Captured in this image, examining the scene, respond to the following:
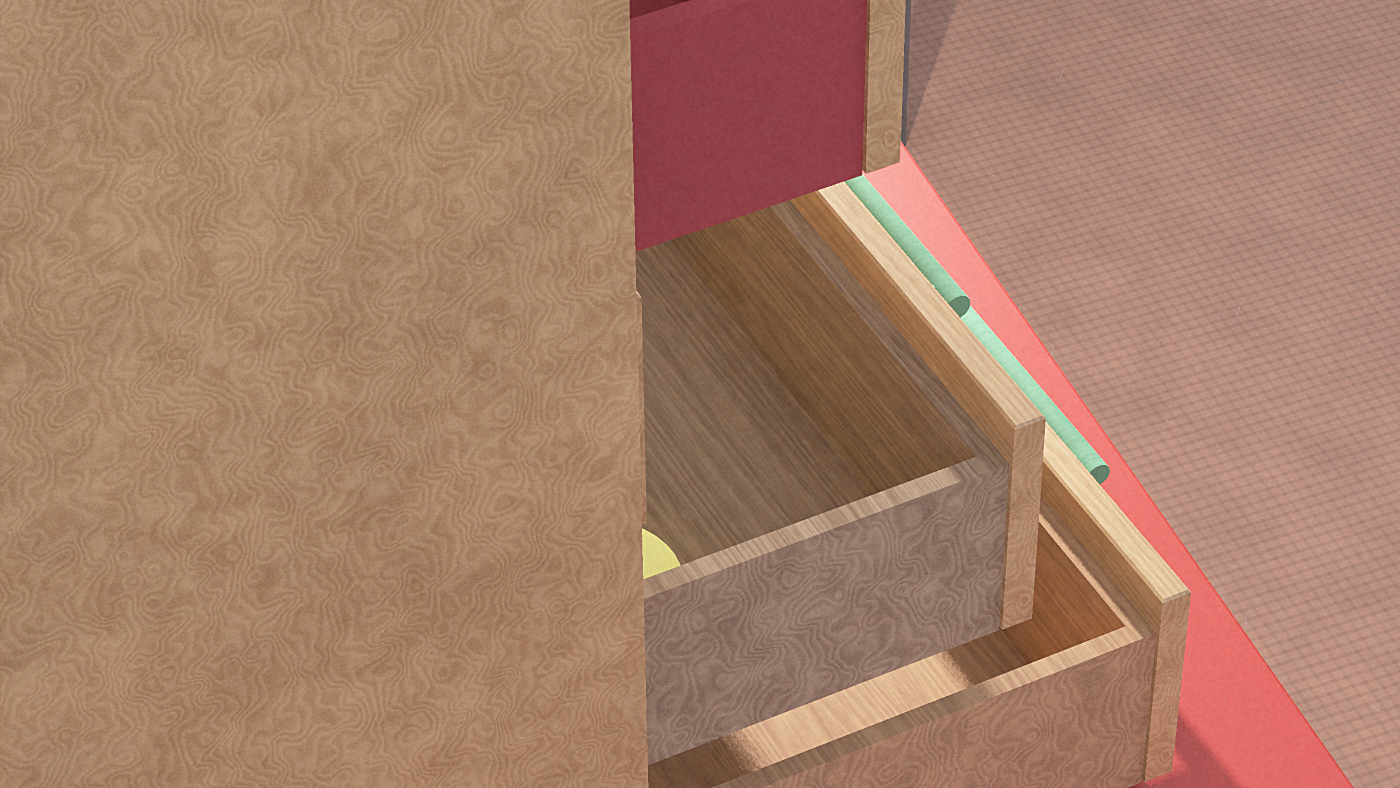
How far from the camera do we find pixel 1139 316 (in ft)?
9.638

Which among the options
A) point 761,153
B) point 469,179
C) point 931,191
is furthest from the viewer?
point 931,191

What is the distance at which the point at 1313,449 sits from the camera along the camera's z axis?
2831 millimetres

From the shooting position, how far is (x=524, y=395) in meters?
1.169

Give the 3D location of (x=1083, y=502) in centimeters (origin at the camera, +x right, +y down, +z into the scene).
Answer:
(14.0, 4.0, 145.5)

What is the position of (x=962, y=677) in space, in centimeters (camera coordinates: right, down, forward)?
(10.0, 10.8, 152.1)

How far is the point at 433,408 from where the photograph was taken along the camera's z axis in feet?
3.788

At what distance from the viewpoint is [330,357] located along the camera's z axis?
1.123 metres

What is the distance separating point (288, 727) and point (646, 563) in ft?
0.673

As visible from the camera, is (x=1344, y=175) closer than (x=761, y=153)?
No

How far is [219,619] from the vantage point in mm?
1167

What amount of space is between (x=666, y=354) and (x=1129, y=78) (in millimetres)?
1712

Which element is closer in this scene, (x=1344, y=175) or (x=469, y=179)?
(x=469, y=179)

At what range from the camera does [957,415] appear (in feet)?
4.426

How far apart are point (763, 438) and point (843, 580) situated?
136 millimetres

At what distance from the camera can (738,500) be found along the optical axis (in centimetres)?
143.0

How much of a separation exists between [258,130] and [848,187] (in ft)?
1.284

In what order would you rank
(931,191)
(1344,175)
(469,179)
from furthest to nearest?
(1344,175) > (931,191) > (469,179)

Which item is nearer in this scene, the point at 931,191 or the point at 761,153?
the point at 761,153

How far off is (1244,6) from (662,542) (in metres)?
1.918

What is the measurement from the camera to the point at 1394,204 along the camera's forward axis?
119.30 inches

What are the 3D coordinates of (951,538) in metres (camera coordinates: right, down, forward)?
(0.085, 0.049, 1.342)

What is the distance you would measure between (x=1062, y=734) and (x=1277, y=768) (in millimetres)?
111
